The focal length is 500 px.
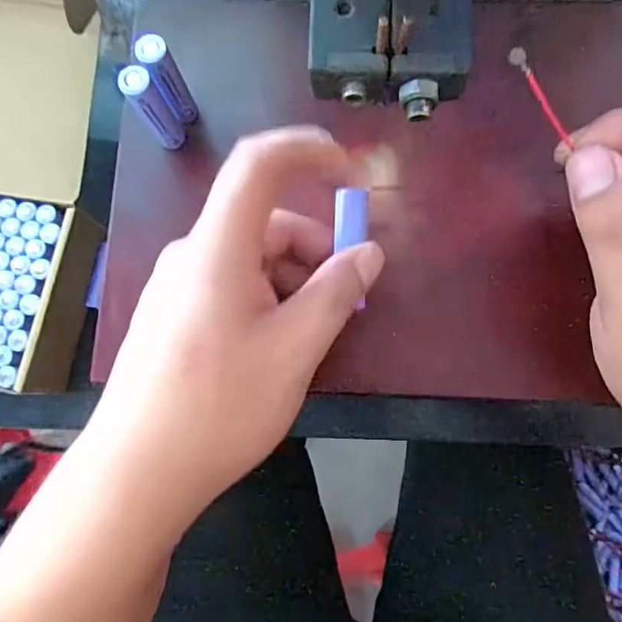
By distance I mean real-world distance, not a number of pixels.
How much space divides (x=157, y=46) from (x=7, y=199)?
7.83 inches

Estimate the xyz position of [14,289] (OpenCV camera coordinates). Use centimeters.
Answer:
(-20.0, -1.5, 34.1)

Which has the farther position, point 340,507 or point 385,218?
point 340,507

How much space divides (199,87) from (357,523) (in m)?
0.889

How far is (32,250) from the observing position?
34.3 cm

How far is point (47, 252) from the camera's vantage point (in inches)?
13.51

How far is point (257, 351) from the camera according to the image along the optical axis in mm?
173

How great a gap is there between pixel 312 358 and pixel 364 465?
905 millimetres

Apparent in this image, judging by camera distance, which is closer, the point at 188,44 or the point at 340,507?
the point at 188,44

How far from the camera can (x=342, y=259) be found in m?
0.194

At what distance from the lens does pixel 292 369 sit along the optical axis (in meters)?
0.182

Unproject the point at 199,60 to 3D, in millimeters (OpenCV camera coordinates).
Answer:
(-73, -166, 330)

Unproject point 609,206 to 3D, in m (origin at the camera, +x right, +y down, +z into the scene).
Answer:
(0.100, -0.035, 0.166)

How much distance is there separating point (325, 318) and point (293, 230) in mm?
44

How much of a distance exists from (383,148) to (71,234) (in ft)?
0.718

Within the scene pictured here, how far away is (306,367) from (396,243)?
0.103 meters

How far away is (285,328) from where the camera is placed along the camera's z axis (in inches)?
7.09

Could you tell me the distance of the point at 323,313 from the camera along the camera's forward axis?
18.8 cm

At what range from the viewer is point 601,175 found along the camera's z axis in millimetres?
168

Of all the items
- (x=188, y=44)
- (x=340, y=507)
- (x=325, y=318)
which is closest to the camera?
(x=325, y=318)

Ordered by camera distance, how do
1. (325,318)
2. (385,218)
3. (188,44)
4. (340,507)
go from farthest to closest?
(340,507) → (188,44) → (385,218) → (325,318)

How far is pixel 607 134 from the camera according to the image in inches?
6.60
